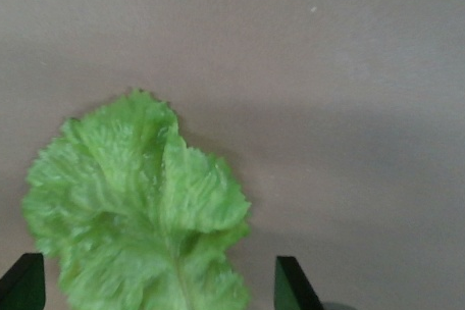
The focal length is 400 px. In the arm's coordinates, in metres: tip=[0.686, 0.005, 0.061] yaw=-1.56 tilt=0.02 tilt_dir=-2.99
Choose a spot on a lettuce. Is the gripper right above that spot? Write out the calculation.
Lettuce: pixel (140, 213)
Where the gripper would land: (167, 220)
Error right in the image ≈ -0.015 m
Error up in the image ≈ 0.003 m
Image right, in the arm's axes = (cos(yaw), sin(yaw)) = (cos(-1.56), sin(-1.56)) = (0.011, -1.000)
Image up, in the arm's axes = (-sin(yaw), cos(yaw)) = (1.000, 0.011)
Move = error right · image right + error up · image up = -0.015 · (0.011, -1.000) + 0.003 · (1.000, 0.011) = (0.003, 0.015) m
Goal = tip + move = (0.686, 0.005) + (0.003, 0.015) = (0.689, 0.020) m
Distance to move = √(0.003² + 0.015²) = 0.015 m
Lined up (within 0.02 m)? 0.015 < 0.02, so yes
